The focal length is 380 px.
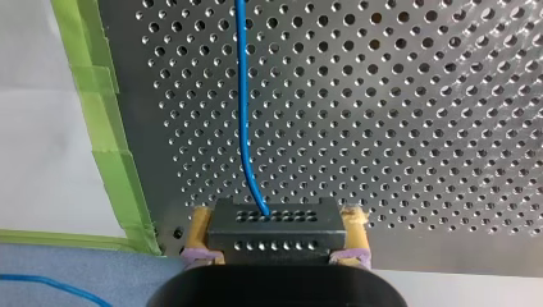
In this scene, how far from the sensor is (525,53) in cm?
29.4

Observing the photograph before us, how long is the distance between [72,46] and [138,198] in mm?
172

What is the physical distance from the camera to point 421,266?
431 millimetres

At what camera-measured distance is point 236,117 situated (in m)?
0.361

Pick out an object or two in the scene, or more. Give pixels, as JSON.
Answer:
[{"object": "black connector", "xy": [275, 229]}, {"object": "blue cable", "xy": [243, 96]}]

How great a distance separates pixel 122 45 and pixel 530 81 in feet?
1.106

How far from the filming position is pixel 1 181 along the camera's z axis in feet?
1.503

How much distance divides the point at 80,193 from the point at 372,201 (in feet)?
1.077

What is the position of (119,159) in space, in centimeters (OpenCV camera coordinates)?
(-16.1, -0.5, 40.6)

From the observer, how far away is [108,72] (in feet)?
1.154

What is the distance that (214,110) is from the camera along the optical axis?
358mm

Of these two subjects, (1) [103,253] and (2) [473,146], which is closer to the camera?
(2) [473,146]

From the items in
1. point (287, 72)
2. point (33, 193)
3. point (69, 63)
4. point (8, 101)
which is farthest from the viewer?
point (33, 193)

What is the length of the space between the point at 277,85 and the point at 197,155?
0.371ft

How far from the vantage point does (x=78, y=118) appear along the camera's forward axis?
38.7 centimetres

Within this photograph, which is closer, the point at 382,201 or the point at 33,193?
the point at 382,201

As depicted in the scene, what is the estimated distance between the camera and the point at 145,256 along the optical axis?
0.516 metres

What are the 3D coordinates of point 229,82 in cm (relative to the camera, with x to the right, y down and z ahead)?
(-3.8, -7.2, 34.0)
